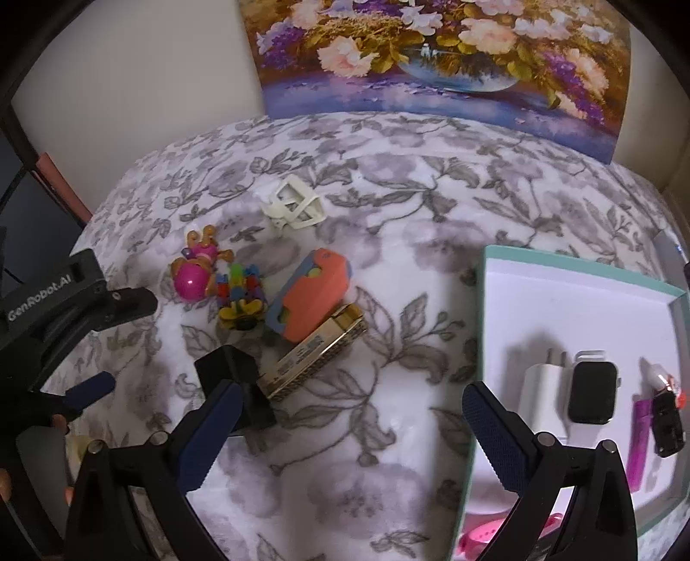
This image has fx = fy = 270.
The distance from the camera to the grey floral cloth located at (388, 276) is 7.7 inches.
The estimated depth of the point at (315, 462) from the camera is 5.8 inches.
Depth-wise, the point at (185, 164) exceeds the point at (234, 288) by 7.4 inches.
Ranking the point at (538, 314) and the point at (381, 196) by depth, the farther comes out as the point at (381, 196).
Looking through the camera, the point at (163, 153) is about 17.1 inches away.
